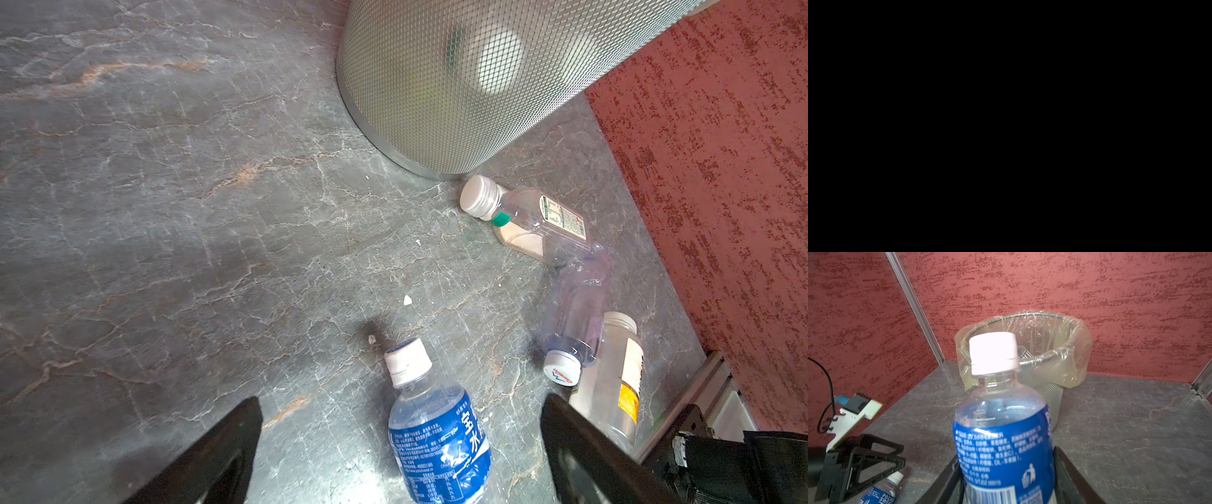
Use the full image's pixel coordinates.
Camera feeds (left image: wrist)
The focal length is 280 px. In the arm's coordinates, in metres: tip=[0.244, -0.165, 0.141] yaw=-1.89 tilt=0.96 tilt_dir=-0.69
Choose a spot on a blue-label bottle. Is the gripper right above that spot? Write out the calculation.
Blue-label bottle: pixel (437, 436)
Spot straight below the gripper: (311, 396)
Gap right in the picture ≈ 0.067 m
Gap up in the picture ≈ -0.021 m
Picture right, in the arm's axes = (cos(yaw), sin(yaw)) = (cos(-1.89), sin(-1.89)) = (-0.314, -0.949)
Picture up, in the arm's axes = (-sin(yaw), cos(yaw)) = (0.949, -0.314)
Move = gap right × picture right + gap up × picture up = 0.067 × (-0.314, -0.949) + (-0.021) × (0.949, -0.314) = (-0.041, -0.057) m
Goal = tip + move = (0.244, -0.165) + (-0.041, -0.057) = (0.203, -0.222) m
Distance to move = √((-0.041)² + (-0.057)²) = 0.070 m
Lined up (within 0.02 m)? 0.070 ≥ 0.02, so no
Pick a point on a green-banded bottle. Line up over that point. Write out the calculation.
Green-banded bottle: pixel (533, 219)
Spot straight below the gripper: (311, 396)
Gap right in the picture ≈ 0.209 m
Gap up in the picture ≈ 0.160 m
Picture right, in the arm's axes = (cos(yaw), sin(yaw)) = (cos(-1.89), sin(-1.89)) = (-0.314, -0.949)
Picture up, in the arm's axes = (-sin(yaw), cos(yaw)) = (0.949, -0.314)
Move = gap right × picture right + gap up × picture up = 0.209 × (-0.314, -0.949) + 0.160 × (0.949, -0.314) = (0.086, -0.249) m
Goal = tip + move = (0.244, -0.165) + (0.086, -0.249) = (0.330, -0.414) m
Distance to move = √(0.086² + (-0.249)²) = 0.263 m
Lined up before the move (within 0.02 m)? 0.263 ≥ 0.02, so no
